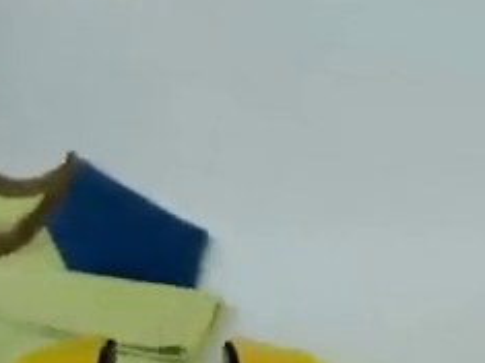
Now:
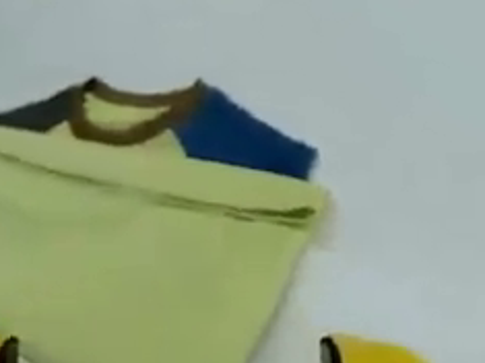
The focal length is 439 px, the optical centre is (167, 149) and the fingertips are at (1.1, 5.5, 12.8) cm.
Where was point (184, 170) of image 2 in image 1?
[56, 287]
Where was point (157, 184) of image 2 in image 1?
[36, 314]
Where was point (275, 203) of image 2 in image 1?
[150, 338]
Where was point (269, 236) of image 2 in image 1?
out of view
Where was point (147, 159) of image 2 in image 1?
[25, 276]
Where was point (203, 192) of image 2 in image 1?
[76, 321]
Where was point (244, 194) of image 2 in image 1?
[117, 315]
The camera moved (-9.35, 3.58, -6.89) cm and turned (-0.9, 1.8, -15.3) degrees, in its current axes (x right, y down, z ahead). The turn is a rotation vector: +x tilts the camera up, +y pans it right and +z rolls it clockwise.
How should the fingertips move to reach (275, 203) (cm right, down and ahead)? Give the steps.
Same point in image 1: (150, 338)
Lens distortion: large, but it has little effect on this depth
Corrected for the turn = (150, 338) rotated by (0.9, -1.8, 15.3) degrees = (88, 318)
Disparity in x = 88 - 275 = -187 px
Pixels from centre = 88 - 167 = -79 px
Depth = (focal length * move right - pixels from centre * move ahead) / disparity = (439 * (-9.35) - (-79) * (-6.89)) / (-187) = (-4104.65 - 544.31) / (-187) = -4648.96 / (-187) = 24.9 cm
Right of the camera = (x - centre x) * depth / focal length = (275 - 167) * 24.9 / 439 = 6.1 cm
Down from the camera = (y - centre y) * depth / focal length = (203 - 149) * 24.9 / 439 = 3.1 cm
Offset = (right, down, depth) - fingertips = (6.1, 3.1, 24.9) - (1.1, 5.5, 12.8) = (5.0, -2.4, 12.1) cm
Would closing now pinch that exact spot? no
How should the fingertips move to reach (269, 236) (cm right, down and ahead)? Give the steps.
Same point in image 1: out of view, so can't triangulate
Depth ~ 23.2 cm
Right of the camera = (x - centre x) * depth / focal length = (269 - 167) * 23.2 / 439 = 5.4 cm
Down from the camera = (y - centre y) * depth / focal length = (236 - 149) * 23.2 / 439 = 4.6 cm
Offset = (right, down, depth) - fingertips = (5.4, 4.6, 23.2) - (1.1, 5.5, 12.8) = (4.3, -0.9, 10.4) cm
Would closing now pinch that exact spot? no
